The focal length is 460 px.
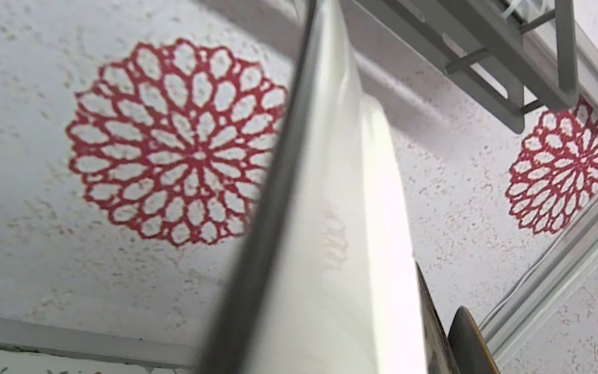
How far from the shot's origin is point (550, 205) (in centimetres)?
51.7

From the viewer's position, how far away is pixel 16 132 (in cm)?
36.2

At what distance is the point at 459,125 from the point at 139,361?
0.35 metres

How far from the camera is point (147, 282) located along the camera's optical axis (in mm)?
450

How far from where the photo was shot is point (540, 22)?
33.4 cm

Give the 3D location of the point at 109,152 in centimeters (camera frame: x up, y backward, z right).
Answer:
(2.1, -38.2, -13.3)

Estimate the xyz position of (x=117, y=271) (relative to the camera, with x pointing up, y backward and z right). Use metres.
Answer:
(-0.070, -0.437, -0.148)

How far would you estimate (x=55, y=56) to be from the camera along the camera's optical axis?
1.123ft

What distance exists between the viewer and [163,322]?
474 millimetres

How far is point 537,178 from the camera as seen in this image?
0.49 meters

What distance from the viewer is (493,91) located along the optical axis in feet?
0.98

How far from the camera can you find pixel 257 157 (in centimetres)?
40.7

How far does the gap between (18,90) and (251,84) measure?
0.473ft

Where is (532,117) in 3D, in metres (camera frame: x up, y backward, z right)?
(0.068, -0.441, 0.243)
